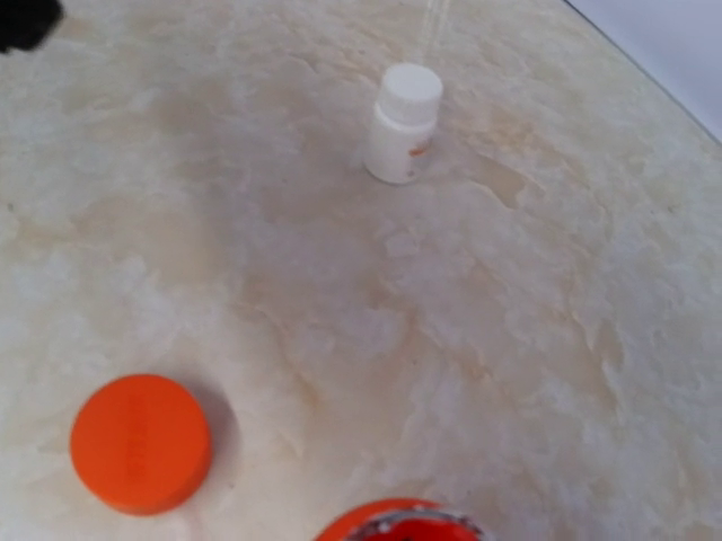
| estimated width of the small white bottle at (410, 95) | 30 mm |
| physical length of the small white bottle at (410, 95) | 64 mm |
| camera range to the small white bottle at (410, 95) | 264 mm |
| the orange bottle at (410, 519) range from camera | 113 mm |
